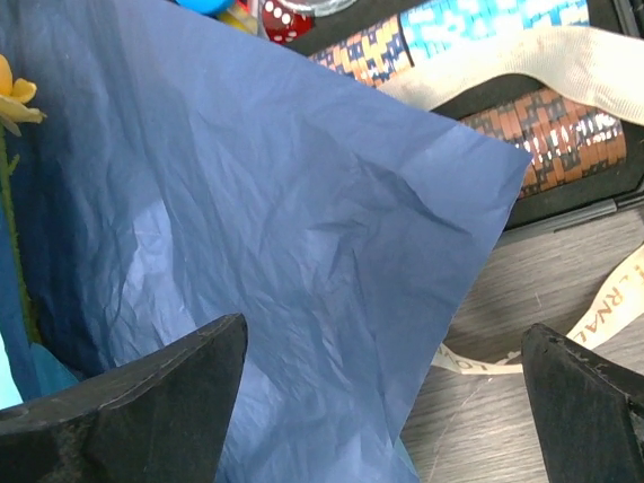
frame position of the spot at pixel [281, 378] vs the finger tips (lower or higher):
Lower.
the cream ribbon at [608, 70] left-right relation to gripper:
Right.
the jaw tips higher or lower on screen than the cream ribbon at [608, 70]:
Lower.
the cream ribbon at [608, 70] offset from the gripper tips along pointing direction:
0.078 meters.
